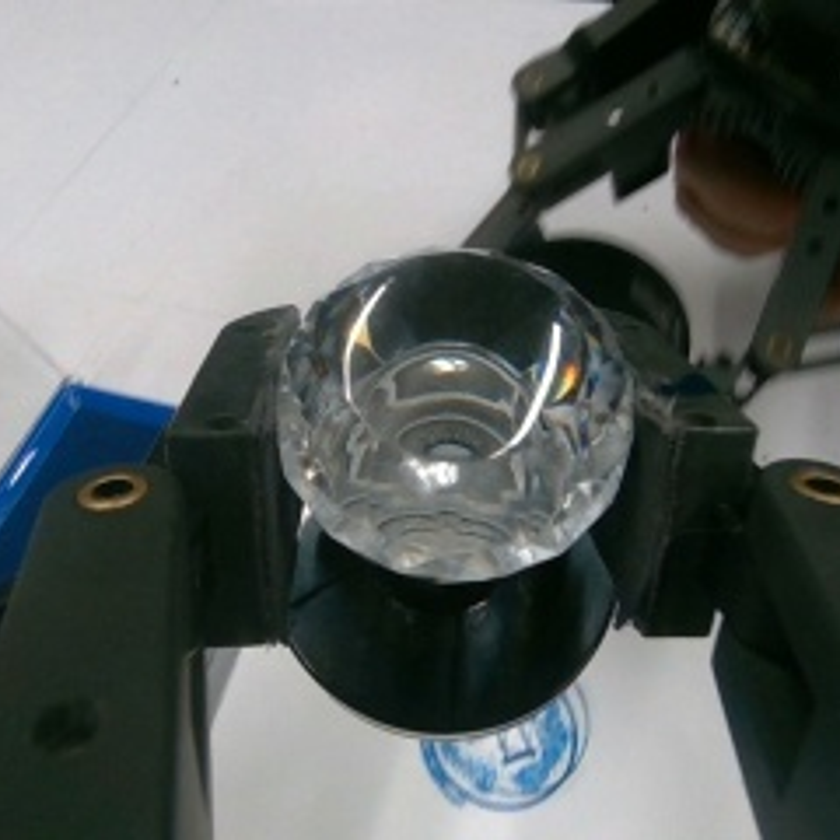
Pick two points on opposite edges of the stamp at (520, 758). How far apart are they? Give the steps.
Physical size ≈ 4.1 cm
Edges: (440, 787), (585, 735)
Apparent size = √((585 - 440)² + (787 - 735)²) = 154 px
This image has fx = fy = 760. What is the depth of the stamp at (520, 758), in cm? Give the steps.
Depth = focal length · physical size / apparent size = 760 · 4.1 / 154 = 20.2 cm
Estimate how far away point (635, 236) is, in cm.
31.5
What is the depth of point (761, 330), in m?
0.17
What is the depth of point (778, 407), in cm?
26.3
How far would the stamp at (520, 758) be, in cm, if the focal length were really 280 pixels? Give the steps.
Depth = focal length · physical size / apparent size = 280 · 4.1 / 154 = 7.5 cm
